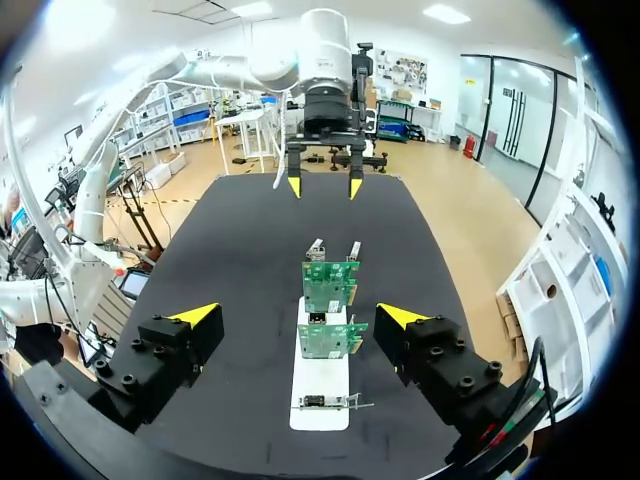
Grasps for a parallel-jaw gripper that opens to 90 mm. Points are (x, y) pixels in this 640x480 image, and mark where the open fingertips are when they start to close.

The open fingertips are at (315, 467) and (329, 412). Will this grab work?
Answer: No

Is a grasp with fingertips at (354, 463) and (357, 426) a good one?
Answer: No

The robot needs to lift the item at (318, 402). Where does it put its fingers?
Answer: [[340, 419], [341, 384]]

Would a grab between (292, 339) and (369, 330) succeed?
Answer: Yes

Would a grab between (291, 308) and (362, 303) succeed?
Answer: No

